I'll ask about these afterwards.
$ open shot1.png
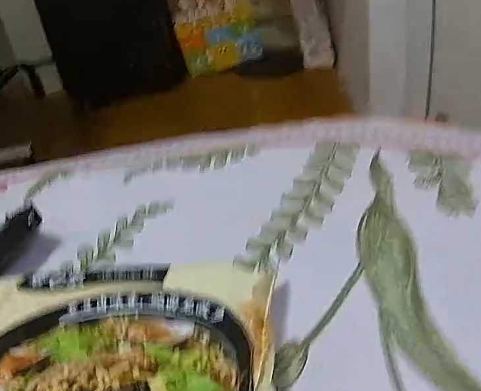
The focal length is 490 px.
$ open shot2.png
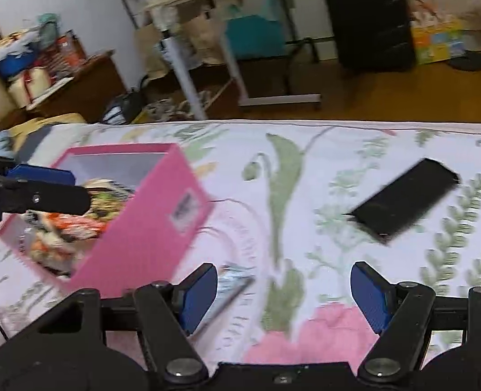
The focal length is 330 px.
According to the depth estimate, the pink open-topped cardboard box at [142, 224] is 0.35 m from the camera.
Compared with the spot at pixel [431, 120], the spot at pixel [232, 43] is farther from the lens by 0.38 m.
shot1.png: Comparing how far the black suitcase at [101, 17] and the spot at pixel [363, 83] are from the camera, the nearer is the spot at pixel [363, 83].
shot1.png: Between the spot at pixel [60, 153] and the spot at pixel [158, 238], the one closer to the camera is the spot at pixel [158, 238].
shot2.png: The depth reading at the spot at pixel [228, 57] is 1.36 m.
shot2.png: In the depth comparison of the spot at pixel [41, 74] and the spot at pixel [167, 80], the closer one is the spot at pixel [41, 74].
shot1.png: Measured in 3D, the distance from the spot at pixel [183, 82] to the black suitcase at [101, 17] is 0.35 m.
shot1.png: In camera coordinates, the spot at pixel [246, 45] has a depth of 1.57 m.
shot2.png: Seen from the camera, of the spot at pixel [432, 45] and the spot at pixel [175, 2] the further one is the spot at pixel [432, 45].
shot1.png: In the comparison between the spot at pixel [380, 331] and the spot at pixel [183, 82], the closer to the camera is the spot at pixel [380, 331].
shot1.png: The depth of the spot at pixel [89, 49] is 1.39 m.
